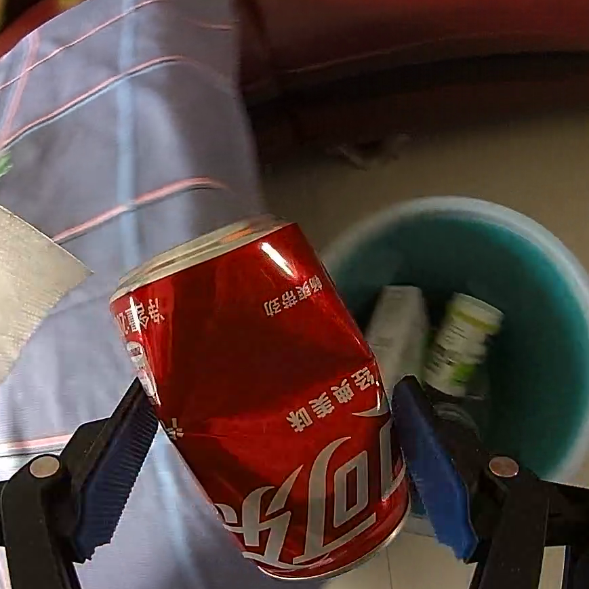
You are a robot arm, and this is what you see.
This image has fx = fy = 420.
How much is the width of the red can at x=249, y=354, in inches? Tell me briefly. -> The red can at x=249, y=354 is roughly 2.1 in across.
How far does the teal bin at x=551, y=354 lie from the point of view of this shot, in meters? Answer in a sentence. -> The teal bin at x=551, y=354 has a depth from the camera of 0.283 m.
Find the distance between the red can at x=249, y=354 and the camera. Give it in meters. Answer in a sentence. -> The distance from the camera to the red can at x=249, y=354 is 0.091 m.
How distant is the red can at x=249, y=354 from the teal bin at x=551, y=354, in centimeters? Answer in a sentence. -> The distance separating the teal bin at x=551, y=354 and the red can at x=249, y=354 is roughly 30.3 cm.
